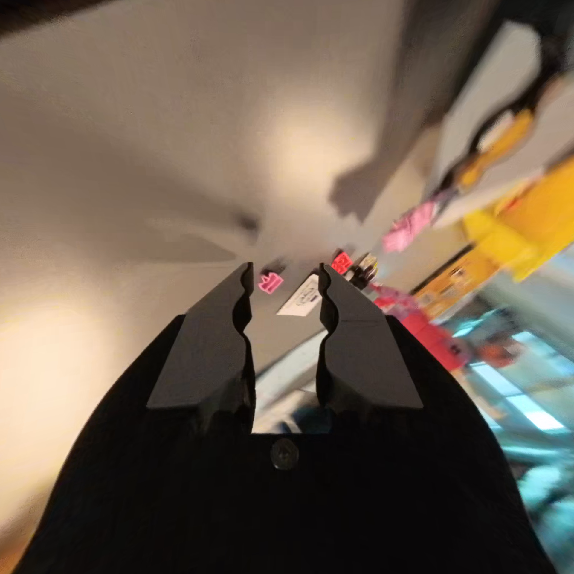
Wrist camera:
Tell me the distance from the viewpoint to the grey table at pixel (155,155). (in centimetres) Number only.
9.3
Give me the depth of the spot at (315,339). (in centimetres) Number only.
34.9
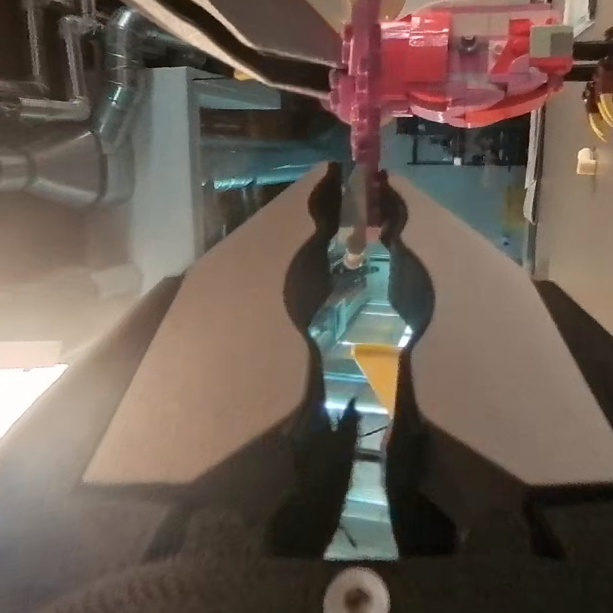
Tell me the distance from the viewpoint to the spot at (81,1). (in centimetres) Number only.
291.5
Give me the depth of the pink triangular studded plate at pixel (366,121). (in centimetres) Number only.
12.0
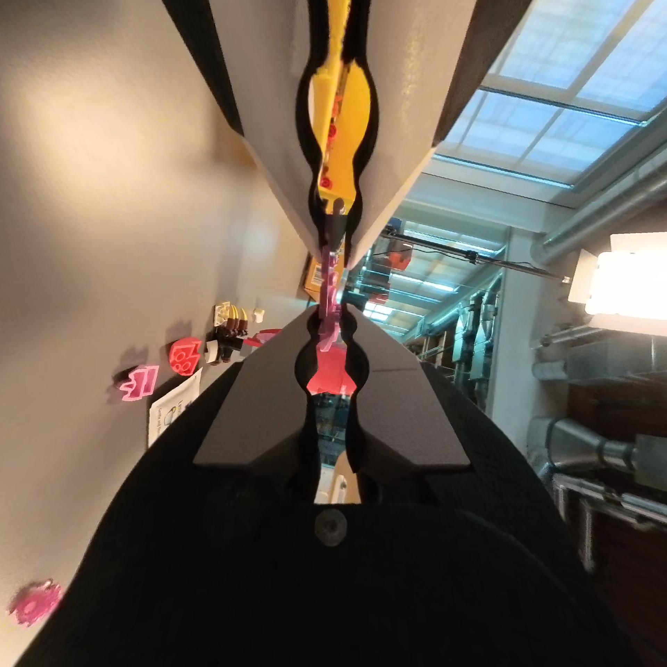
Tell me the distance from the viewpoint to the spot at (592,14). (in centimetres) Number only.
189.9
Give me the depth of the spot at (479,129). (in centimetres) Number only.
280.5
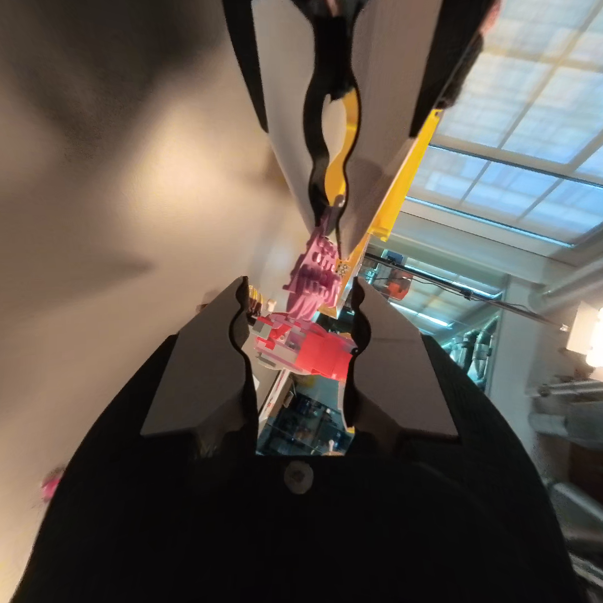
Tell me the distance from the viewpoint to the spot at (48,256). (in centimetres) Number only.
8.8
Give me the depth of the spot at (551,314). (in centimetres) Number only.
295.7
